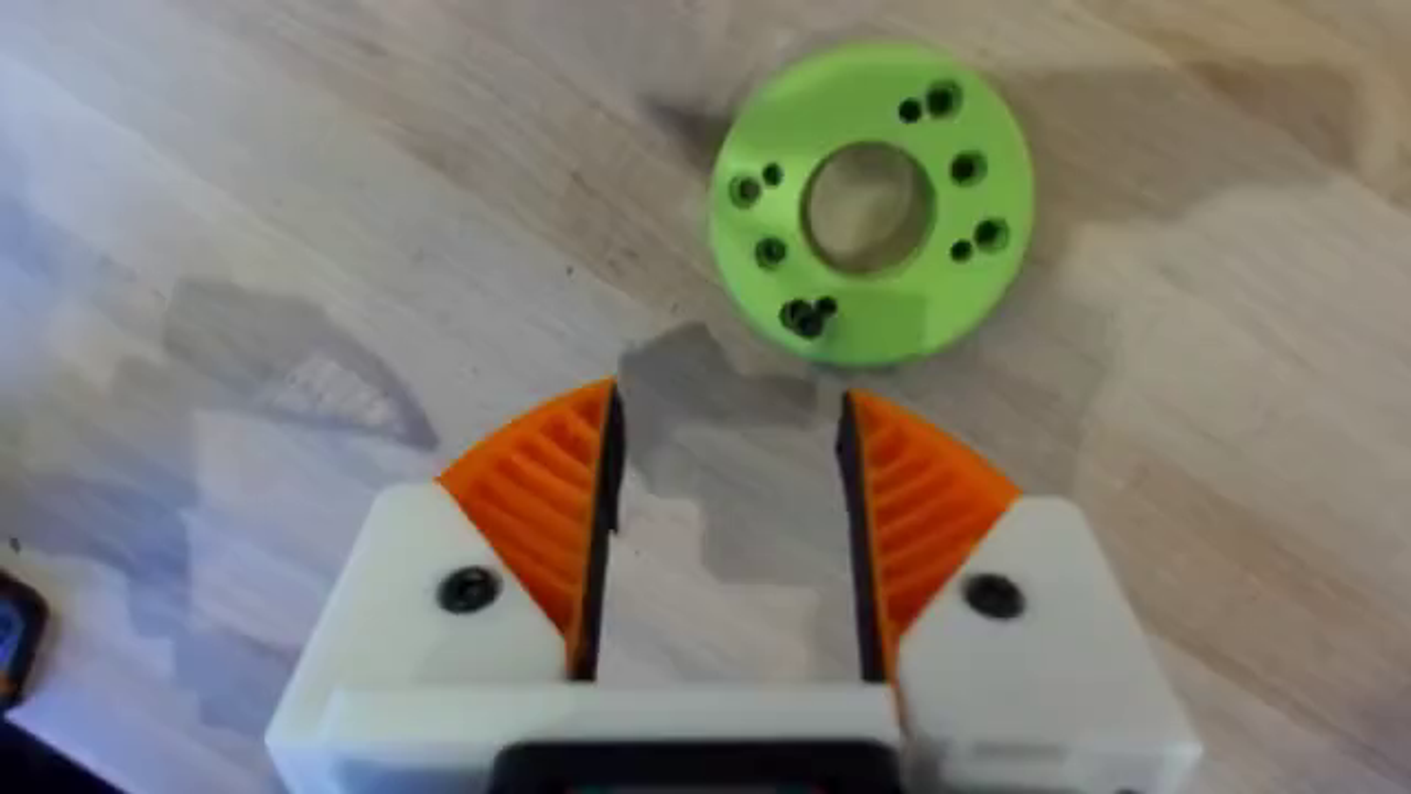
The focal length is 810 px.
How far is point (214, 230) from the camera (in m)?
0.277
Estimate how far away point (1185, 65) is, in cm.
22.6
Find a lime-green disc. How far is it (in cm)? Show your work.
Pixel: (885, 95)
Edges: (871, 43), (871, 365)
Apparent span = 365 - 43 = 322 px
True span ≈ 8.9 cm
Depth = focal length * true span / apparent span = 810 * 8.9 / 322 = 22.4 cm
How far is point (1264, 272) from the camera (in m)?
0.235
